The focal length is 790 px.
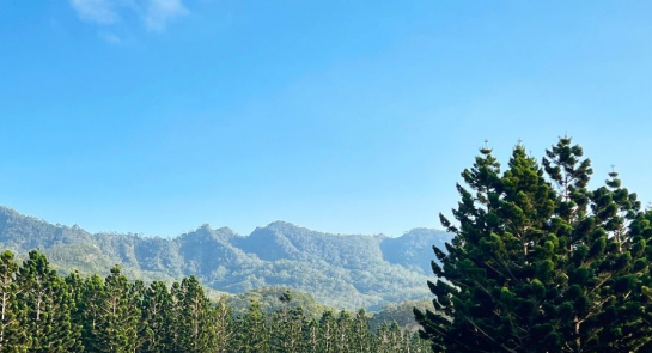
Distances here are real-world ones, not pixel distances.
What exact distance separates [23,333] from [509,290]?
1717 inches

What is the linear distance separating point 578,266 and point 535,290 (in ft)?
12.8

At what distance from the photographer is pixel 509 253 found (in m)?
44.7

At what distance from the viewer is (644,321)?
141ft

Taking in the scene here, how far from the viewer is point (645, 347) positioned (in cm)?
4526

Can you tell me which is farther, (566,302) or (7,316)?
(7,316)

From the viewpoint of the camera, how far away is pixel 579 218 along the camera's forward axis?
4634 cm

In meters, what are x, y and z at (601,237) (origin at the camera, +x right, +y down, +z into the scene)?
(14.61, 3.39, 45.14)

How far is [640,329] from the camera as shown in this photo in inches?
1766

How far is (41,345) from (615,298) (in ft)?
175

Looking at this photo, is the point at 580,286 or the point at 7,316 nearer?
the point at 580,286

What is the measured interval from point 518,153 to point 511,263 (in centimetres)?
708

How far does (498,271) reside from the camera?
152ft

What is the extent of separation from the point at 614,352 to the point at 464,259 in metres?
9.25

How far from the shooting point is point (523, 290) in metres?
43.3

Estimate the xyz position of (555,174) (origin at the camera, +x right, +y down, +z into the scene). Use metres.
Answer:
(12.93, -0.05, 47.73)

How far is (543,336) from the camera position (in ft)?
140

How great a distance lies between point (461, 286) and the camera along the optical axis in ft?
160

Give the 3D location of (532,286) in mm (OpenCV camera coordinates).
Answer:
(10424, 5726, 42266)

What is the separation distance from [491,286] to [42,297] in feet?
158
